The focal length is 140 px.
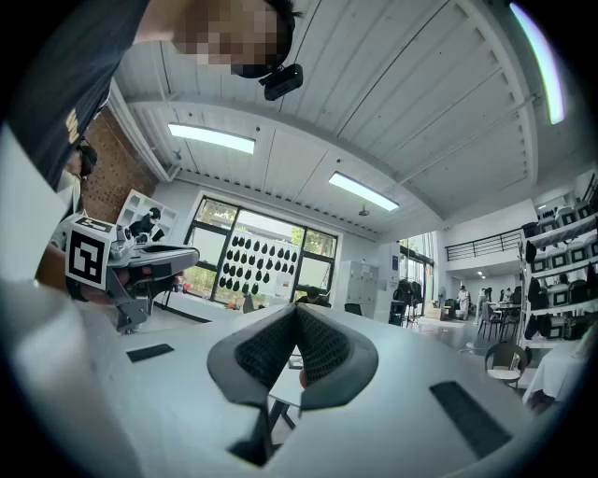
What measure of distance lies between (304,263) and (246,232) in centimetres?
153.5

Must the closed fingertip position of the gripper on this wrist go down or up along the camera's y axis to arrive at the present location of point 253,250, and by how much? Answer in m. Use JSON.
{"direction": "down", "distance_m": 0.292}

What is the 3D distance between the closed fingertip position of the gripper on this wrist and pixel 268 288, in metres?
3.13

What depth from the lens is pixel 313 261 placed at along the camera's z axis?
3437mm

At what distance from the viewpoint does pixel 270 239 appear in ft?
10.66

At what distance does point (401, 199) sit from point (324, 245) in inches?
82.57

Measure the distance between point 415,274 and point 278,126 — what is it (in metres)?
5.70

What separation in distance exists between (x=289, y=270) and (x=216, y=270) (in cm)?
160.9

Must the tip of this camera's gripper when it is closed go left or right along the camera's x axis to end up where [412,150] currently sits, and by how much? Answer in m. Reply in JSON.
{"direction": "right", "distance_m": 1.393}

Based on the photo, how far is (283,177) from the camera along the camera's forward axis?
2.32 metres

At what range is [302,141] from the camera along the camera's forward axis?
158.2cm

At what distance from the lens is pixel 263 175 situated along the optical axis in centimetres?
235.4

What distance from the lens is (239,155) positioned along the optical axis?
194.1cm

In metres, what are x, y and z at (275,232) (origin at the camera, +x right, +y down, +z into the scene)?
(-0.560, -0.055, 3.329)

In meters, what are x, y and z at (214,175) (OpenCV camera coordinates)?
(-1.713, -1.206, 2.509)

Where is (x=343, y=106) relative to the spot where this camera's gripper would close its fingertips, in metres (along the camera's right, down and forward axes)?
(0.452, -1.336, 0.982)

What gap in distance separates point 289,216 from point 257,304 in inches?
81.54

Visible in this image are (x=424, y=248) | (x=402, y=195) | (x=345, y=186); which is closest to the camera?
(x=345, y=186)

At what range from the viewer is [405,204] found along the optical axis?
2.26 metres

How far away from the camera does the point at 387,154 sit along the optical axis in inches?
58.17

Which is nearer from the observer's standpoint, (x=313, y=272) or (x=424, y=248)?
(x=313, y=272)

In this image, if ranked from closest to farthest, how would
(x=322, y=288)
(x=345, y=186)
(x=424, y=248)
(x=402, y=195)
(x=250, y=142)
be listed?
1. (x=250, y=142)
2. (x=345, y=186)
3. (x=402, y=195)
4. (x=322, y=288)
5. (x=424, y=248)

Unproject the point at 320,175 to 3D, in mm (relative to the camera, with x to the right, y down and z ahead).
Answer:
(334, -934, 2119)

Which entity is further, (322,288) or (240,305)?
(322,288)

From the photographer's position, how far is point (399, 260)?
392.5 cm

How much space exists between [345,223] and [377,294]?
186.3 cm

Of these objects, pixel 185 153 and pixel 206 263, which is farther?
pixel 206 263
